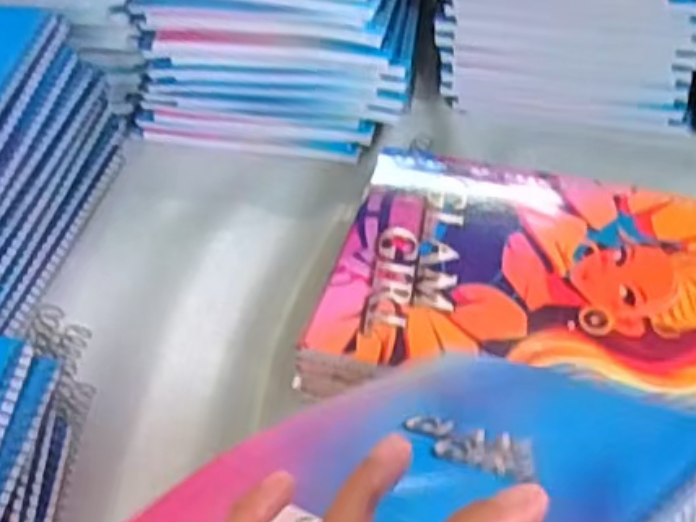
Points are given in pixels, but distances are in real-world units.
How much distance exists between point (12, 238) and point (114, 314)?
70 millimetres

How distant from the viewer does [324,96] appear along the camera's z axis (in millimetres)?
580

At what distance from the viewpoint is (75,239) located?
0.566 metres

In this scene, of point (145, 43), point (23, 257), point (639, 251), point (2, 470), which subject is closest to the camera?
point (2, 470)

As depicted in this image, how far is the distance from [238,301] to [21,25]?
8.19 inches

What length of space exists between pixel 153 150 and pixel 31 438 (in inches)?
10.34

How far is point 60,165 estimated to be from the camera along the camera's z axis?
1.817ft

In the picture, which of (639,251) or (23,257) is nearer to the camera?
(639,251)

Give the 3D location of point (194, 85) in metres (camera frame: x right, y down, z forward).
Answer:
(-0.099, -0.112, 0.589)

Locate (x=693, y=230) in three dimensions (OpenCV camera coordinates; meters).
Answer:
(0.183, -0.016, 0.482)

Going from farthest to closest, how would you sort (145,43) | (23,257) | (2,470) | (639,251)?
(145,43)
(23,257)
(639,251)
(2,470)

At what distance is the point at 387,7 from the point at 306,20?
50mm

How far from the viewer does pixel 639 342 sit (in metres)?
0.439

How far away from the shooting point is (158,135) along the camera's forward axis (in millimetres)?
625

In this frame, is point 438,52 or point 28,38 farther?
point 438,52

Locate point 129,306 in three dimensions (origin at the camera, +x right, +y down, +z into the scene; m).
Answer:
(-0.128, 0.027, 0.531)

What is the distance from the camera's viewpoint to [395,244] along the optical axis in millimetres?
490

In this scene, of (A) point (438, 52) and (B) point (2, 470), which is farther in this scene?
(A) point (438, 52)

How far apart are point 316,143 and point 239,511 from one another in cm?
37.1

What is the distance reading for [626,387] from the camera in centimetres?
42.0

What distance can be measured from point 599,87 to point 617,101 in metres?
0.015

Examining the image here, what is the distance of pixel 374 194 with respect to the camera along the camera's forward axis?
514 mm

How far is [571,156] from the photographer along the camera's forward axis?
0.613 m
